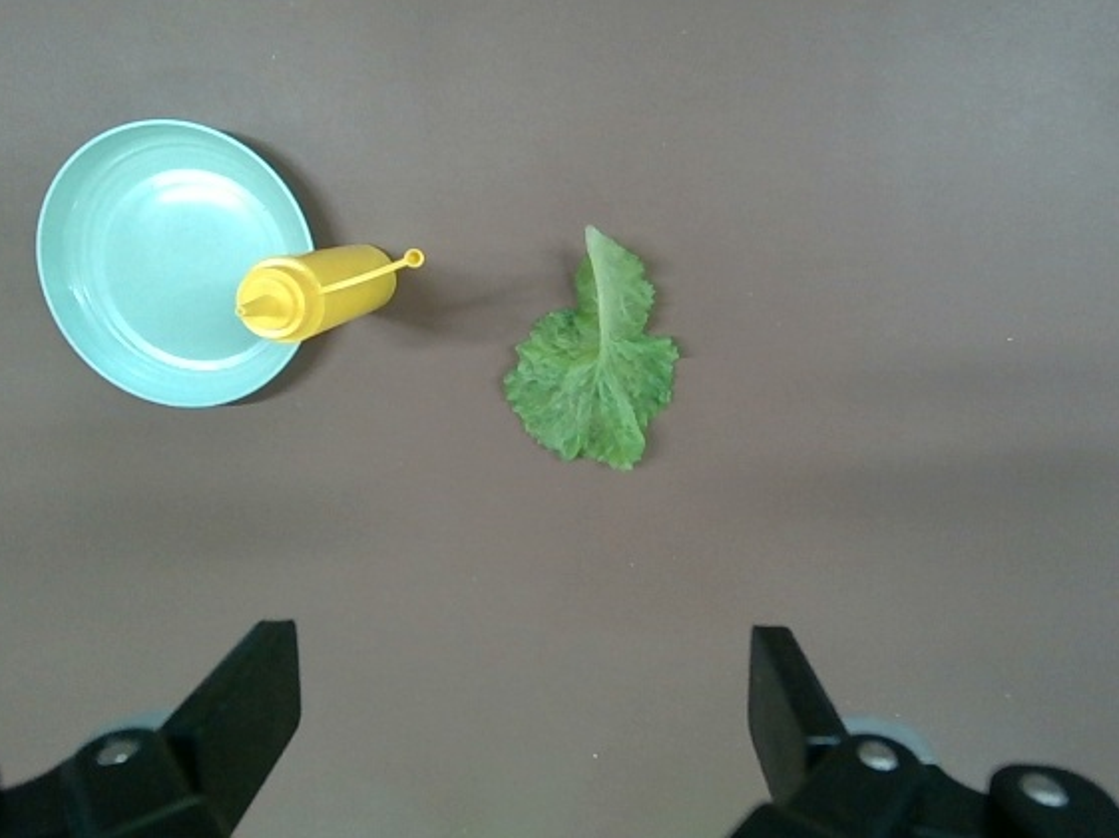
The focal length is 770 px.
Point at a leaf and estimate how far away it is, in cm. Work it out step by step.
Location: (588, 385)
Edge pixels: (550, 449), (649, 283)
Size in pixels = sqrt((649 - 550)**2 + (449 - 283)**2) = 193 px
Actual size ~ 14.1 cm
Distance = focal length * actual size / size in pixels = 770 * 14.1 / 193 = 56.3 cm
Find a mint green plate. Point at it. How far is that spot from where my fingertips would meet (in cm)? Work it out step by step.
Where the fingertips would meet: at (531, 644), depth ~ 16.4 cm
Mint green plate: at (164, 209), depth ~ 54.0 cm
Ahead = object depth - fingertip depth = 54.0 - 16.4 = 37.6 cm
Right of the fingertips ~ -28.4 cm
Down from the fingertips ~ -16.8 cm
Total distance = sqrt(ahead**2 + right**2 + down**2) = sqrt(37.6**2 + (-28.4)**2 + (-16.8)**2) = 50.0 cm
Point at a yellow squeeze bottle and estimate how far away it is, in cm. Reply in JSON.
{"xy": [301, 295], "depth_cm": 40.4}
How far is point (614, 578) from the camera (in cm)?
59.2
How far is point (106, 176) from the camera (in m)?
0.53
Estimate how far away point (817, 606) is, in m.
0.59
